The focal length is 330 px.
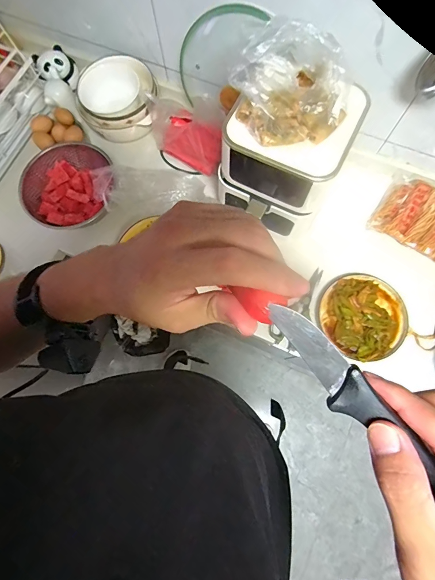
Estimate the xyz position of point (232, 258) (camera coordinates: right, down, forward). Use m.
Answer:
(0.008, -0.017, 0.170)

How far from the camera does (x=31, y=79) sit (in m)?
0.891

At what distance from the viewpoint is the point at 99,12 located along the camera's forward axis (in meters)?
0.934

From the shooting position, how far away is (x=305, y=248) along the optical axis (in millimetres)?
803

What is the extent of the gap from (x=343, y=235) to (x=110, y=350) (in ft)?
3.204

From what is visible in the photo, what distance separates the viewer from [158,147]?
0.913 meters

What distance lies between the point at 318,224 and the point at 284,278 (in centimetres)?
67.7

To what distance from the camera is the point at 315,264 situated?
80.6 centimetres

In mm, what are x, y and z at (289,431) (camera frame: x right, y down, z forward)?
(329, 643, 1484)

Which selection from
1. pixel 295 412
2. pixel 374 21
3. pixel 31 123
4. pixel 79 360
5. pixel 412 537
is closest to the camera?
pixel 412 537

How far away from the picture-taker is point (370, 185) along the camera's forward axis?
2.824 feet

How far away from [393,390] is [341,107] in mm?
554

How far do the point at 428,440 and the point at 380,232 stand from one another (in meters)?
0.757

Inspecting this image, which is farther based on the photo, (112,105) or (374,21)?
(112,105)

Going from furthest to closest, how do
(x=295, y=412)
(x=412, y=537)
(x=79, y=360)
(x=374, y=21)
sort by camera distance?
(x=295, y=412) > (x=374, y=21) > (x=79, y=360) > (x=412, y=537)

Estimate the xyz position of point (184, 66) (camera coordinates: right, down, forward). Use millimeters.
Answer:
(-80, -551, 803)

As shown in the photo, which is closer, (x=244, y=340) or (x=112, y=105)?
(x=112, y=105)

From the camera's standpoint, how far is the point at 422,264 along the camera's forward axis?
2.629 feet

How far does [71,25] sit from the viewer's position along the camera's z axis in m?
0.951

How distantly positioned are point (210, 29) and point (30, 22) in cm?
58.3

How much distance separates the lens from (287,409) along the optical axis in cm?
149.9

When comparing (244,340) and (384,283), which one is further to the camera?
(244,340)

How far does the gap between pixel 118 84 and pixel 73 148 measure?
200 mm
